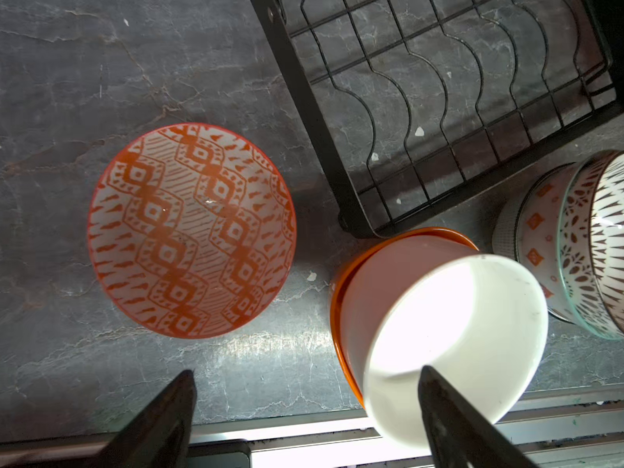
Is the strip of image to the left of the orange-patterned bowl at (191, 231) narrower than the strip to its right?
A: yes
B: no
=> A: yes
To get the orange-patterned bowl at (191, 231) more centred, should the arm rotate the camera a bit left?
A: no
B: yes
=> B: yes
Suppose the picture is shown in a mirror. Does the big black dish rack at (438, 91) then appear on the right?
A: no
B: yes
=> A: no
